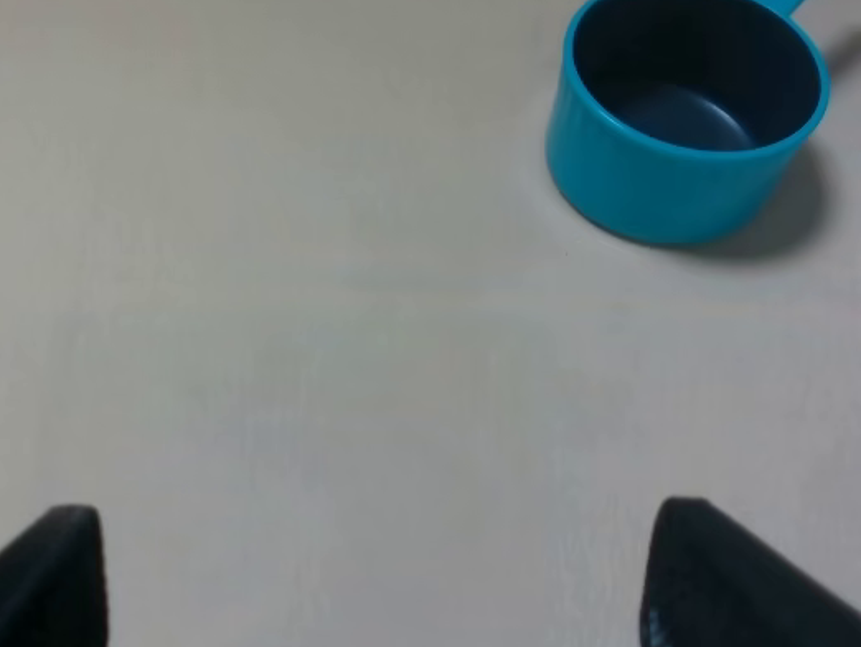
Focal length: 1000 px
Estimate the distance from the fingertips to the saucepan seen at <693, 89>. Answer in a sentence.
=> The distance from the fingertips to the saucepan seen at <693, 89> is 43.4 centimetres.
